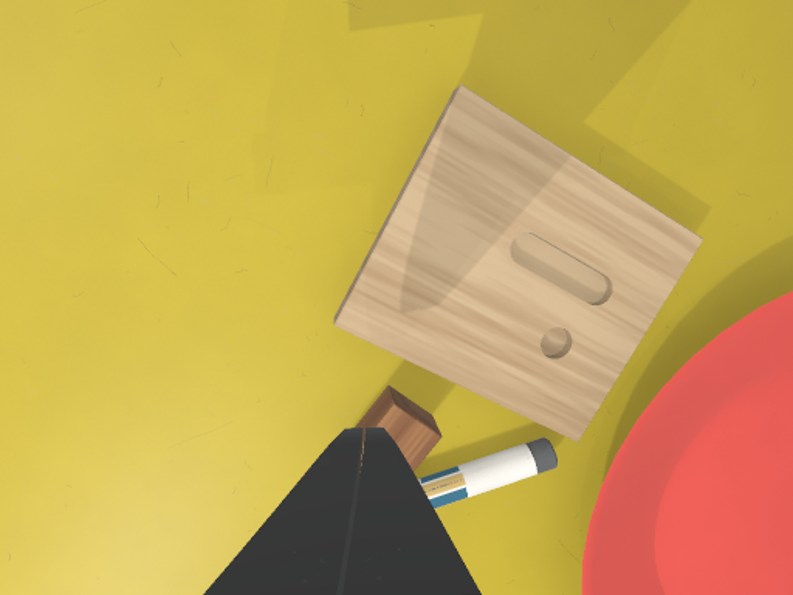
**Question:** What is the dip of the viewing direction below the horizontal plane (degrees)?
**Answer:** 76

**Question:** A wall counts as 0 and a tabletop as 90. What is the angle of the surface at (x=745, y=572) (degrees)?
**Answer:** 90

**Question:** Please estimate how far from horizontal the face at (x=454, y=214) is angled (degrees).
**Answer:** 0

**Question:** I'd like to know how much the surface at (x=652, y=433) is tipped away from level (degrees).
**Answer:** 22

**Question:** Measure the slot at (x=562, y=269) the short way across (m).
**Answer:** 0.013

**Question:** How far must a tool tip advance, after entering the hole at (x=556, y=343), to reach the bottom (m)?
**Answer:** 0.005

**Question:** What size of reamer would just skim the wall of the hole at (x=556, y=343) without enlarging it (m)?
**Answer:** 0.013

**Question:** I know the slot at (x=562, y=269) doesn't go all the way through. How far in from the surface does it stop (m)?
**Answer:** 0.004

